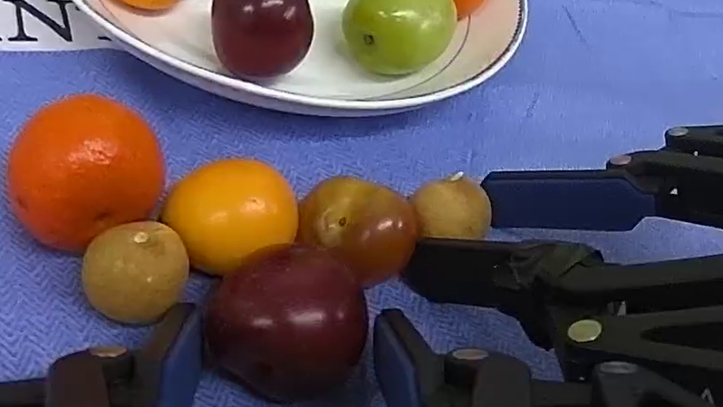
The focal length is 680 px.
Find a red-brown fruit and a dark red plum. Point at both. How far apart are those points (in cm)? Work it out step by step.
Red-brown fruit: at (359, 228), depth ≈ 17.0 cm
Dark red plum: at (286, 324), depth ≈ 13.8 cm
Gap in the image plane ≈ 2.5 cm
Depth gap = 17.0 − 13.8 = 3.2 cm
Distance = √(gap in the image plane² + depth gap²) = √(2.5² + 3.2²) = 4.1 cm
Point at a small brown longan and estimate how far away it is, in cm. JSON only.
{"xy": [454, 210], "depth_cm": 18.3}
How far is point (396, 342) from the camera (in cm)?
12.2
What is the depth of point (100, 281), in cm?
14.7
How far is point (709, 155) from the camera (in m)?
0.176
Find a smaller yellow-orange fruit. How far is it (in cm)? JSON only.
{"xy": [232, 215], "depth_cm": 16.4}
